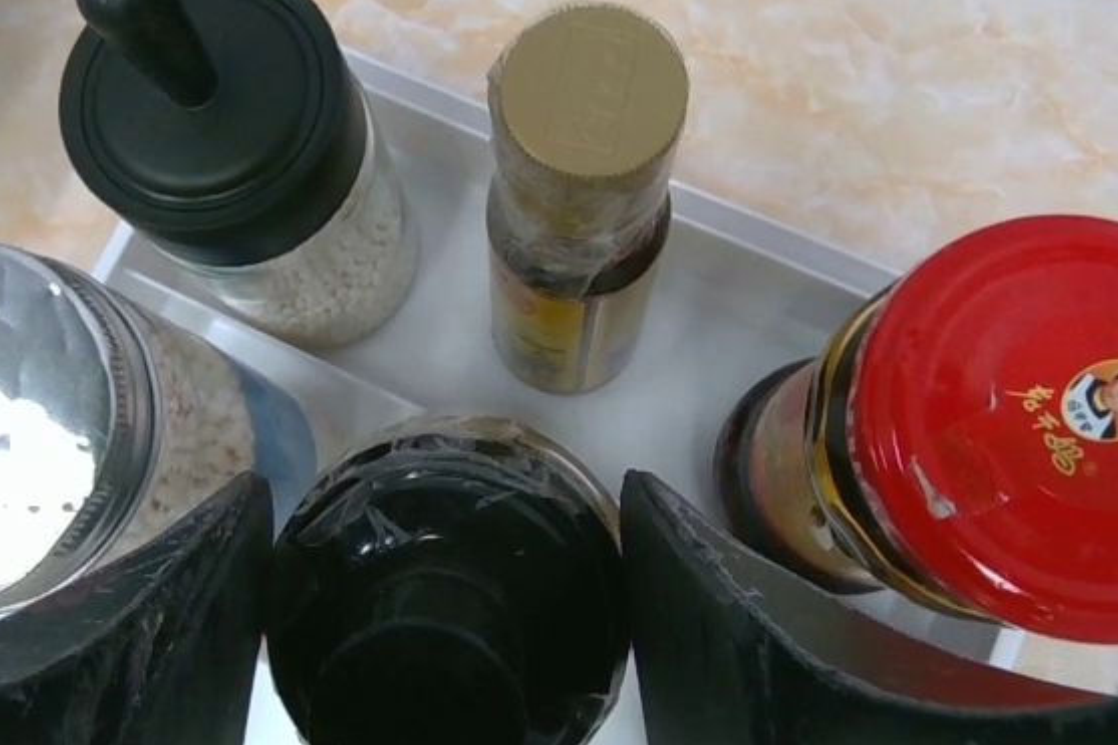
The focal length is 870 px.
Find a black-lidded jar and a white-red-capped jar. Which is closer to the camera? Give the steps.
Black-lidded jar: pixel (217, 129), depth ≈ 17.7 cm
White-red-capped jar: pixel (1028, 456), depth ≈ 12.8 cm
Compare the depths: 12.8 < 17.7
Closer: white-red-capped jar
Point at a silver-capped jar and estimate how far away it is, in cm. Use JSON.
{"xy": [5, 424], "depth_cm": 12.6}
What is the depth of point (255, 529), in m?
0.116
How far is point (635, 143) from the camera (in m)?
0.127
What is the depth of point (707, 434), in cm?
26.8
